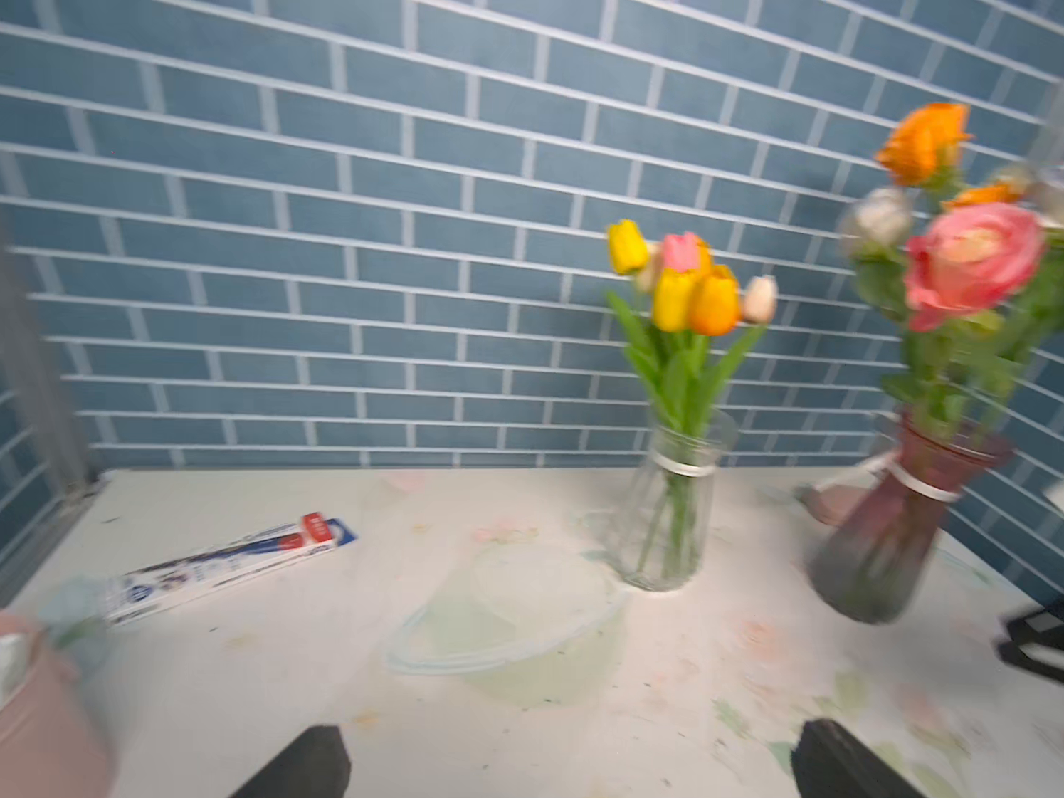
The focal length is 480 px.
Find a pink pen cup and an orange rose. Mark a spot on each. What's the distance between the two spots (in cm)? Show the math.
Pink pen cup: pixel (8, 790), depth ≈ 24.0 cm
Orange rose: pixel (923, 144), depth ≈ 46.0 cm
Gap in the image plane ≈ 76.4 cm
Depth gap = 46.0 - 24.0 = 22.0 cm
Straight-line distance = sqrt(gap in the image plane^2 + depth gap^2) = sqrt(76.4^2 + 22.0^2) = 79.5 cm
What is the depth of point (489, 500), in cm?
60.4
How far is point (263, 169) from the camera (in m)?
0.452
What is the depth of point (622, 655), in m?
0.450
